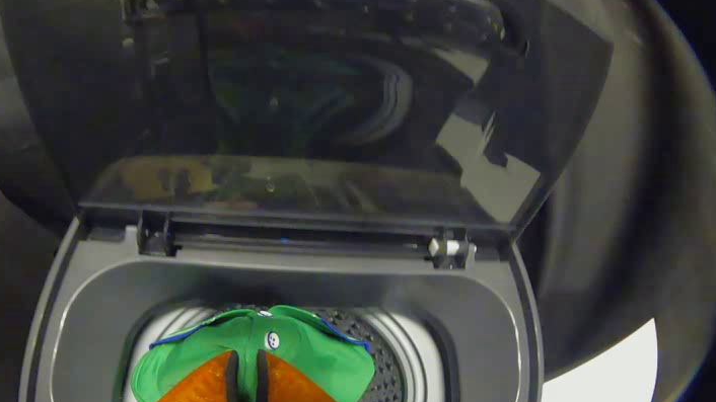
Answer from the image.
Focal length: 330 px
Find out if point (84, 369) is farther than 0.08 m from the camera yes
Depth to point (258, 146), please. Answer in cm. approximately 18.1 cm
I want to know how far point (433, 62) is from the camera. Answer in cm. approximately 15.9 cm
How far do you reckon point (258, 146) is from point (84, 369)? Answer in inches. approximately 8.3 in
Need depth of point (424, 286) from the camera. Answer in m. approximately 0.245 m
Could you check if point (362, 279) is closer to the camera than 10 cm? no
